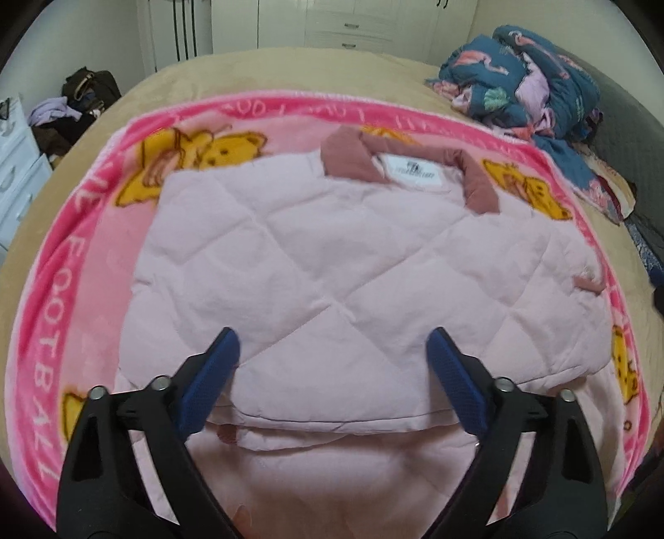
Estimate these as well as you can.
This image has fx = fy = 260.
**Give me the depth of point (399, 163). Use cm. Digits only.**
30.7

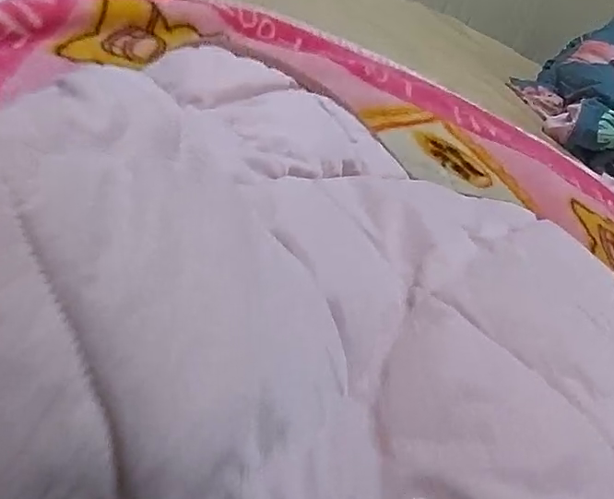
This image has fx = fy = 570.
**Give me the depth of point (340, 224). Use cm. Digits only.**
18.6

